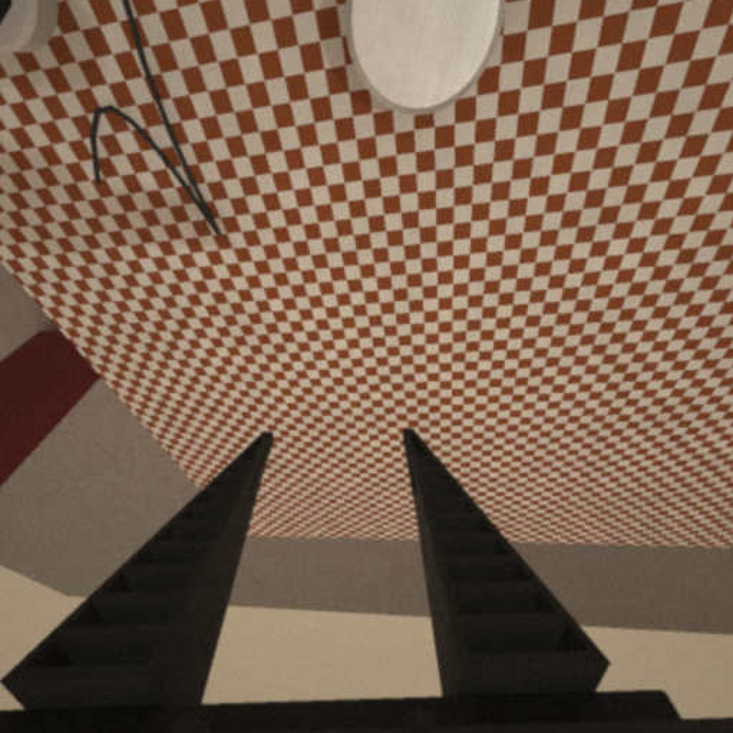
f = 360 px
Query: Tell me the distance from the viewpoint to the spot at (x=126, y=468). Measure in metres. Digits only.
Result: 2.157
Query: Please identify which of the can @ (x=423, y=26) and the spot at (x=95, y=475) is nearest the camera.
Result: can @ (x=423, y=26)
Query: Identify the one closer to the camera: the spot at (x=511, y=46) or the spot at (x=303, y=445).
Result: spot at (x=511, y=46)
